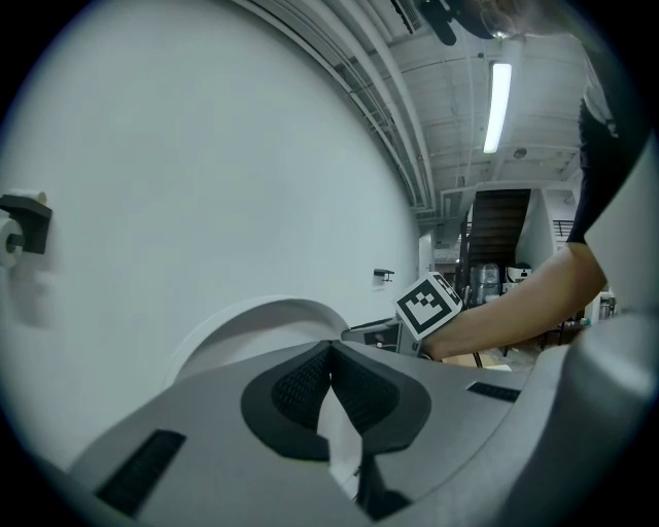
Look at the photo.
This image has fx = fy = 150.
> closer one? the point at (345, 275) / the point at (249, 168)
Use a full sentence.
In the comparison between the point at (345, 275) and the point at (249, 168), the closer to the camera is the point at (249, 168).
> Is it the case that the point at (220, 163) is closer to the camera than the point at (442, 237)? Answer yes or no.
yes
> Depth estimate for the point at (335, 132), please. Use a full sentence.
Along the camera's viewing axis, the point at (335, 132) is 82.6 cm out.
